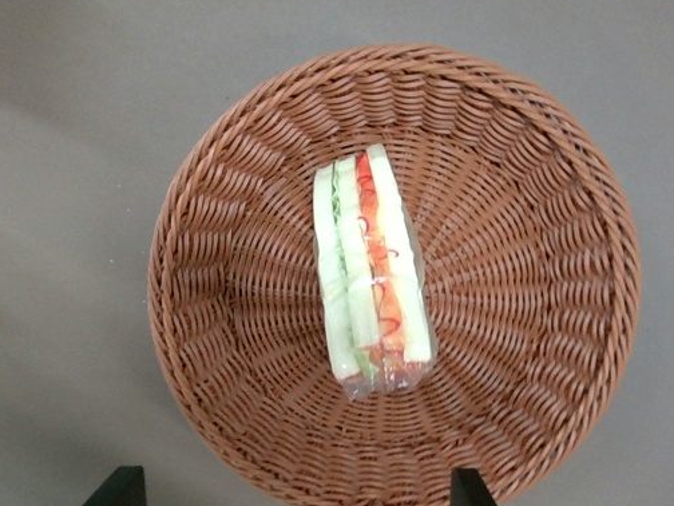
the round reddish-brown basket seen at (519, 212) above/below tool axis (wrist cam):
8.5 centimetres up
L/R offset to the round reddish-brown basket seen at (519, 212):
12.9 centimetres right
